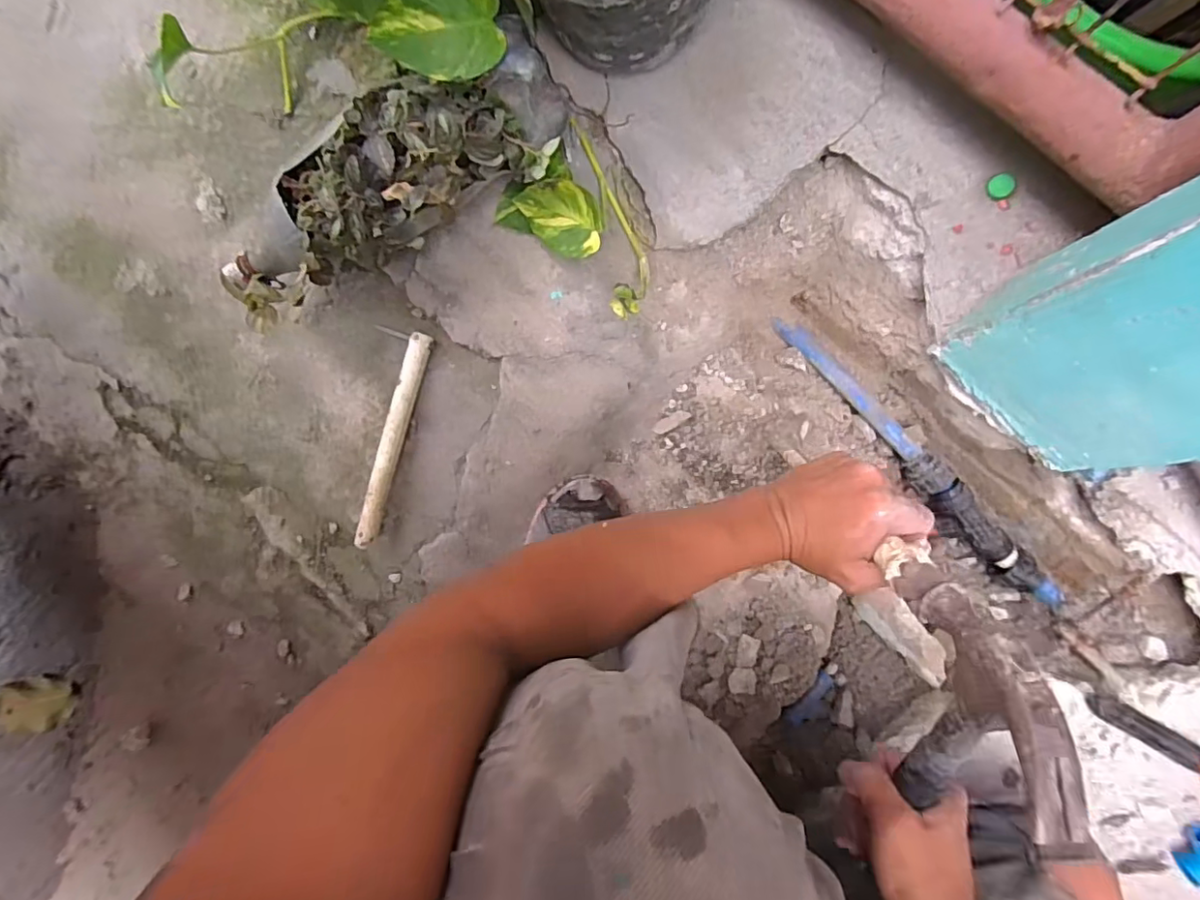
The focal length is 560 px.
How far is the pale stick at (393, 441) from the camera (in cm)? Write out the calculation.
Endpoints: (423, 334), (361, 548)
Actual size ~ 22.4 cm
Size in the image = sqrt((423 - 361)**2 + (548 - 334)**2) = 223 px
Depth = focal length * actual size / size in the image = 560 * 22.4 / 223 = 56.3 cm
